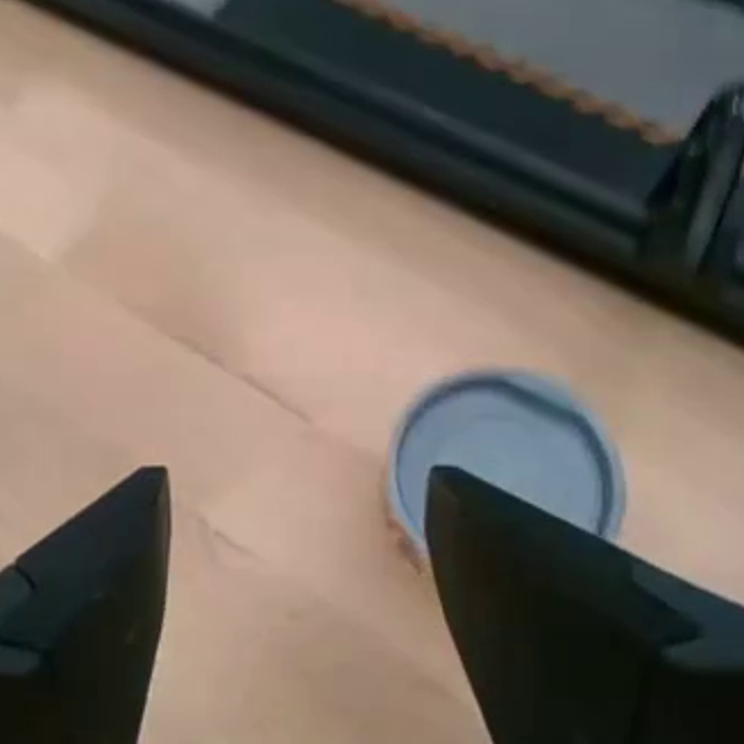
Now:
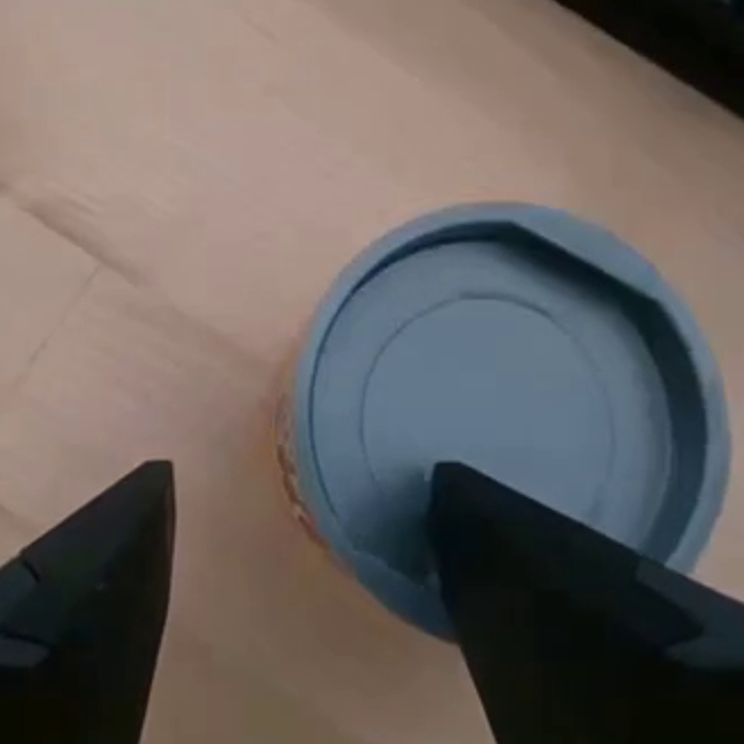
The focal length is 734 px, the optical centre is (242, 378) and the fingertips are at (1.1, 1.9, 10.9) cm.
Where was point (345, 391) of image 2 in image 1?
[418, 471]
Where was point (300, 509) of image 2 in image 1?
[398, 535]
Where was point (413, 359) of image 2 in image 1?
[453, 449]
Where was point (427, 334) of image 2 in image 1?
[459, 436]
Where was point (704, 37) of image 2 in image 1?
[624, 271]
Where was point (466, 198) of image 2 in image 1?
[476, 362]
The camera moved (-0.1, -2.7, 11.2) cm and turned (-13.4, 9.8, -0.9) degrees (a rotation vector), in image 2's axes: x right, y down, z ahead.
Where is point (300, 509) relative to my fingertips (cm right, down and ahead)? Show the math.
In image 1: (398, 535)
Lens distortion: small
Corrected for the turn = (398, 535) rotated by (13.4, -9.8, 0.9) degrees = (267, 361)
Parallax in y = 361 − 509 = -148 px
Pixels from centre = 361 − 378 = -17 px
Depth = (focal length × move down − pixels from centre × move ahead) ÷ parallax = (734 × (-2.7) − (-17) × 11.2) ÷ (-148) = (-1981.8 − (-190.4)) ÷ (-148) = -1791.4 ÷ (-148) = 12.1 cm
Right of the camera = (x − centre x) × depth ÷ focal length = (300 − 242) × 12.1 ÷ 734 = 1.0 cm
Down from the camera = (y − centre y) × depth ÷ focal length = (509 − 378) × 12.1 ÷ 734 = 2.2 cm
Offset = (right, down, depth) − fingertips = (1.0, 2.2, 12.1) − (1.1, 1.9, 10.9) = (-0.1, 0.3, 1.2) cm
Would closing now pinch that exact spot? maybe
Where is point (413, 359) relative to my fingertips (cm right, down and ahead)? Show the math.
In image 1: (453, 449)
Lens distortion: small
Corrected for the turn = (453, 449) rotated by (13.4, -9.8, 0.9) degrees = (323, 279)
Parallax in x = 323 − 413 = -90 px
Pixels from centre = 323 − 242 = 81 px
Depth = (focal length × move right − pixels from centre × move ahead) ÷ parallax = (734 × (-0.1) − 81 × 11.2) ÷ (-90) = (-73.4 − 907.2) ÷ (-90) = -980.6 ÷ (-90) = 10.9 cm
Right of the camera = (x − centre x) × depth ÷ focal length = (413 − 242) × 10.9 ÷ 734 = 2.5 cm
Down from the camera = (y − centre y) × depth ÷ focal length = (359 − 378) × 10.9 ÷ 734 = -0.3 cm
Offset = (right, down, depth) − fingertips = (2.5, -0.3, 10.9) − (1.1, 1.9, 10.9) = (1.4, -2.2, 0.0) cm
Would closing now pinch that exact spot? no
